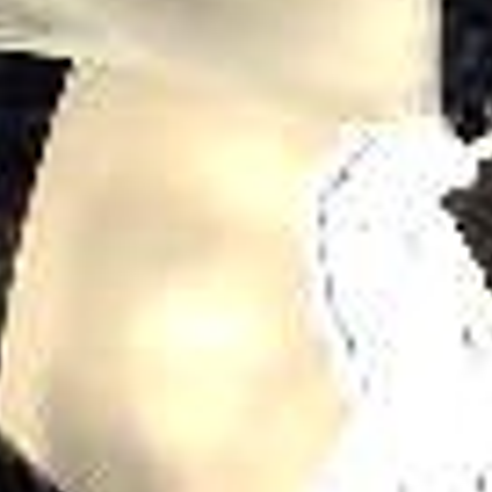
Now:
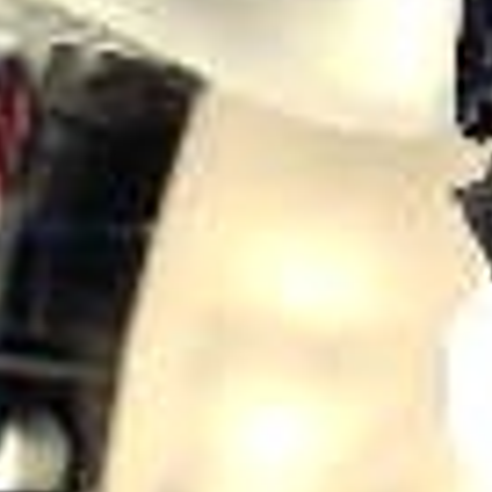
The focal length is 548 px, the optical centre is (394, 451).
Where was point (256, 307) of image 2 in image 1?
[147, 188]
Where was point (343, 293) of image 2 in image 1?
[231, 173]
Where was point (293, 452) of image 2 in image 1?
[172, 337]
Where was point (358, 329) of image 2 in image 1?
[241, 210]
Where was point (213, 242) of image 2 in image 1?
[111, 122]
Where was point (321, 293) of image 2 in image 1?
[210, 173]
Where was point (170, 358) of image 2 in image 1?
[63, 242]
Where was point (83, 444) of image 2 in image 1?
out of view
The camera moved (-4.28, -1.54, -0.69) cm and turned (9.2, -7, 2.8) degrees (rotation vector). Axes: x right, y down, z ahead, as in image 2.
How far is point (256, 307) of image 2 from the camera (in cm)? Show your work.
In image 1: (147, 188)
Lens distortion: too large to triangulate
Depth ≈ 48.7 cm
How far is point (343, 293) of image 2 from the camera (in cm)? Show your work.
In image 1: (231, 173)
Lens distortion: too large to triangulate
Depth ≈ 42.9 cm
